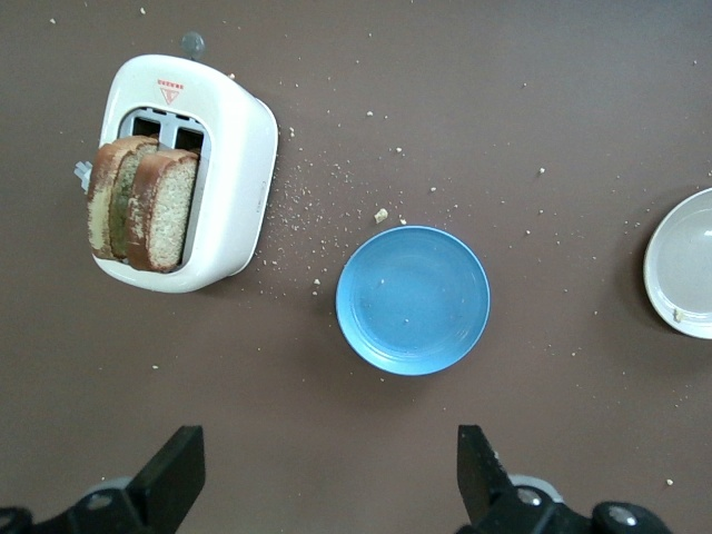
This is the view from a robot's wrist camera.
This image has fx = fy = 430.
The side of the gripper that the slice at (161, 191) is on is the left.
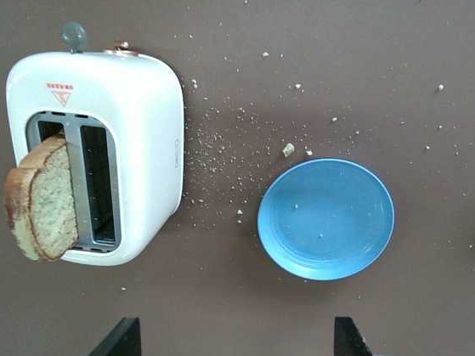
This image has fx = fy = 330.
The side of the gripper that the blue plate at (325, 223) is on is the right.
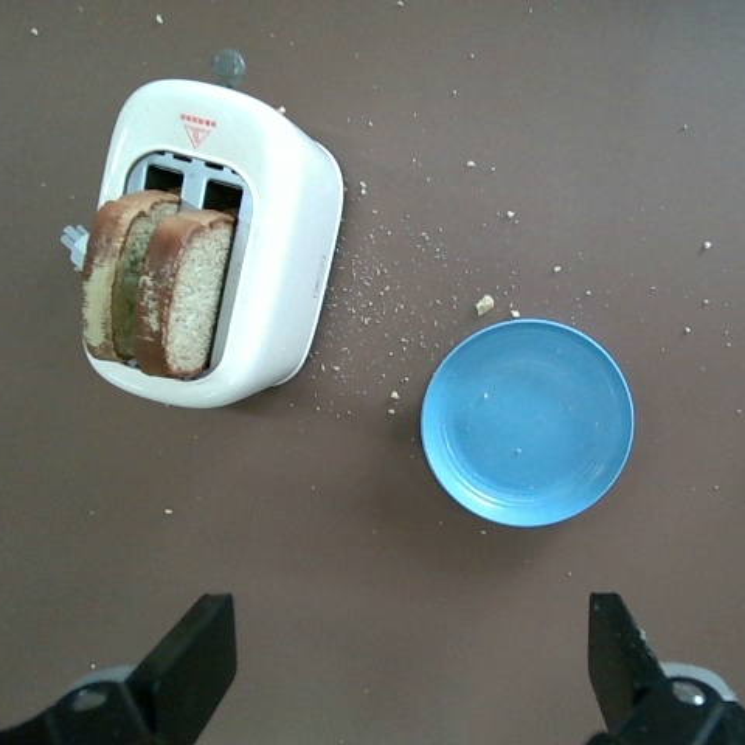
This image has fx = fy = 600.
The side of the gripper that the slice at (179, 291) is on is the left.
